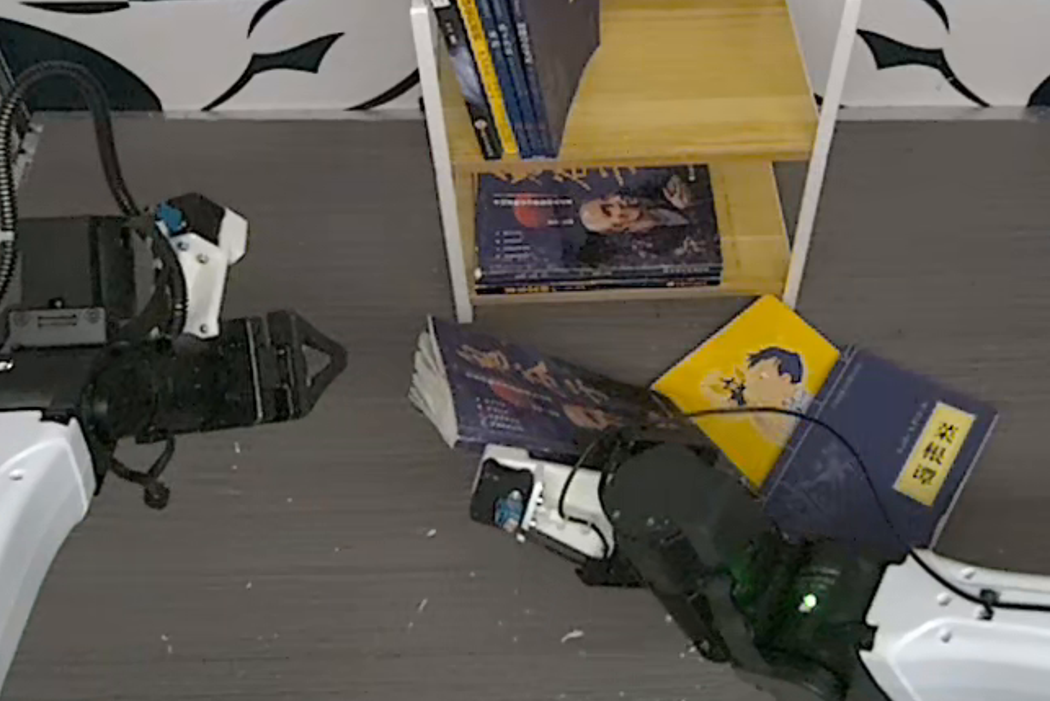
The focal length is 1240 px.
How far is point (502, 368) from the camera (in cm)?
89.8
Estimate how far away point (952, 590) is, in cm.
57.4
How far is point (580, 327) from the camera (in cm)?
106.5
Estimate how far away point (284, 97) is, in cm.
126.1
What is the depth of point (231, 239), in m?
0.79
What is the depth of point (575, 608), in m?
0.92
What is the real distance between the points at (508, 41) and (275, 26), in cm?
43.8
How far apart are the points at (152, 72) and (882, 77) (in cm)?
73.5
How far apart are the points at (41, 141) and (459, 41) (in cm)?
60.9
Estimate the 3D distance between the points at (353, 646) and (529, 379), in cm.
23.3
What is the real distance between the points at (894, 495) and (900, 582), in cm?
36.5
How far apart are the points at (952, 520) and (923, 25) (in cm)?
50.8
